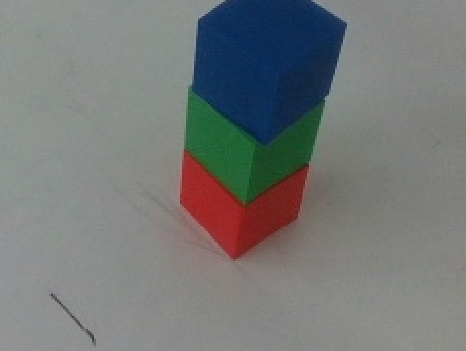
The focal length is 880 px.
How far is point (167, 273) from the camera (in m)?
0.487
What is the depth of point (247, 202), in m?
0.466
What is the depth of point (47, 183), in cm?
52.4
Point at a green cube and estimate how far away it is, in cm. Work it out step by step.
Pixel: (247, 163)
Endpoints: (186, 143), (310, 154)
Apparent span = sqrt((310 - 186)^2 + (154 - 143)^2) = 124 px
Real span: about 6.7 cm
Distance from the camera = focal length * real span / apparent span = 880 * 6.7 / 124 = 47.5 cm
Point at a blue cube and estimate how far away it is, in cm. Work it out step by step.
Pixel: (269, 36)
Endpoints: (209, 12), (322, 97)
Apparent span = sqrt((322 - 209)^2 + (97 - 12)^2) = 141 px
Real span: about 7.1 cm
Distance from the camera = focal length * real span / apparent span = 880 * 7.1 / 141 = 44.3 cm
